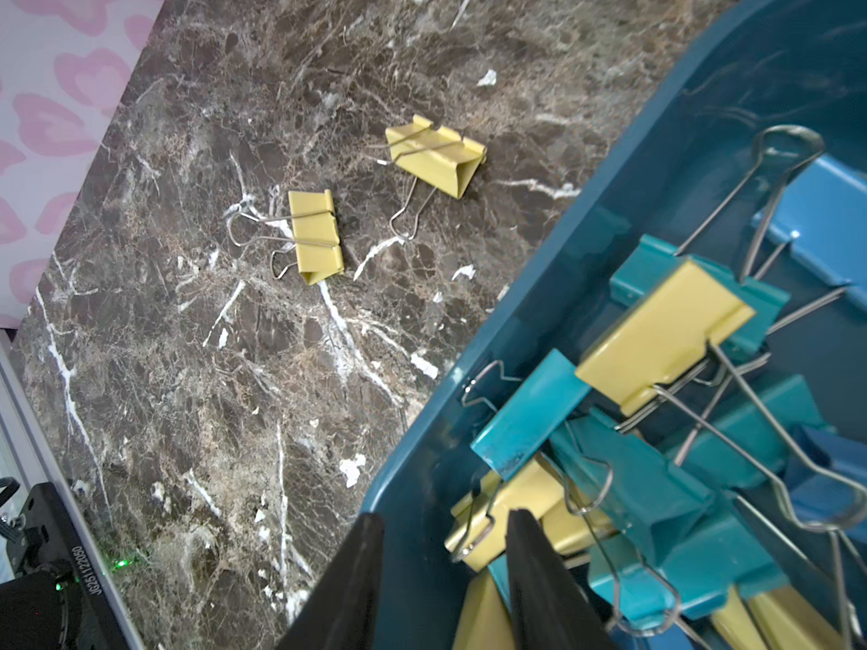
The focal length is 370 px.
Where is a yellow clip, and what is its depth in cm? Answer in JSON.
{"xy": [690, 312], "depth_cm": 11.9}
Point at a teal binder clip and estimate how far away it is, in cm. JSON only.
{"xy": [657, 499], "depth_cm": 11.2}
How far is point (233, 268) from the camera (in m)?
0.266
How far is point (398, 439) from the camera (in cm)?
19.7
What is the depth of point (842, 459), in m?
0.107
